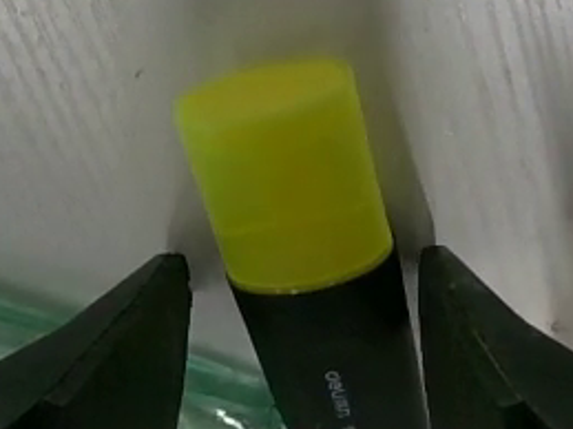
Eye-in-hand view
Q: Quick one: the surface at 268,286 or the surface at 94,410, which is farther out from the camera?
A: The surface at 268,286
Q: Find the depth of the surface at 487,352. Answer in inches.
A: 3.8 in
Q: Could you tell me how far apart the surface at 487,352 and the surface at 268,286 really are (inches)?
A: 1.7 in
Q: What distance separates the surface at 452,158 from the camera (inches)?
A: 5.5 in
